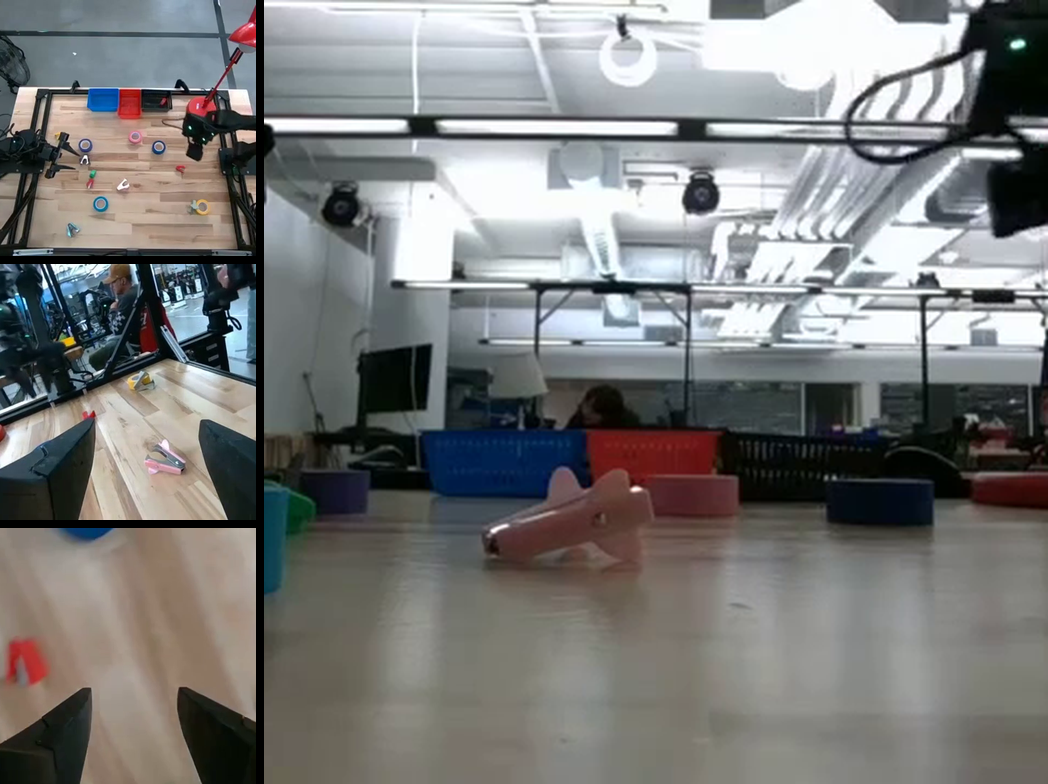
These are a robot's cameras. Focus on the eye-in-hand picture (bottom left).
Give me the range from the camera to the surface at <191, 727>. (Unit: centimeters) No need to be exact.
Maybe 9 centimeters.

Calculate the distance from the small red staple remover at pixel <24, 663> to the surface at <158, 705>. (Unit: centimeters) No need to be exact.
Estimated: 12 centimeters.

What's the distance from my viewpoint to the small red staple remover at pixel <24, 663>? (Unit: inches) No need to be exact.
Approximately 8 inches.

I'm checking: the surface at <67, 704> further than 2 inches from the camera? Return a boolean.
true

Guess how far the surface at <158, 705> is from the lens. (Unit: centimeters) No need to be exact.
Its depth is about 21 centimeters.

